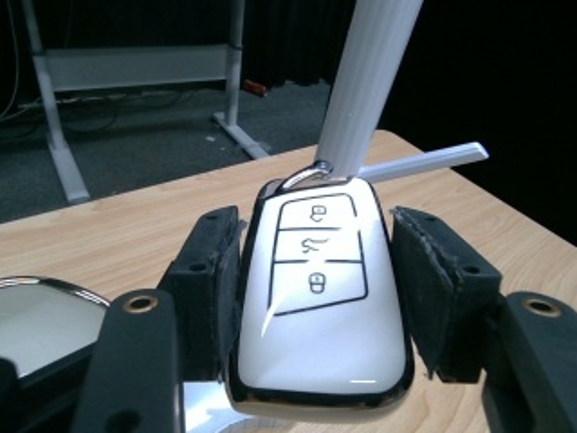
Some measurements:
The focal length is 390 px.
<question>Guess how far the white key fob located at (320, 298) is from the lens. Give it in centimeters. Format: JSON</question>
<answer>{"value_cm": 9.0}</answer>
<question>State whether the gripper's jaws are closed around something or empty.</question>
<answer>The gripper's jaws are closed around an object.</answer>
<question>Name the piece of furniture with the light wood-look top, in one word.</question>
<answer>Table</answer>
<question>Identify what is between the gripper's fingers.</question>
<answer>A white key fob with three buttons</answer>
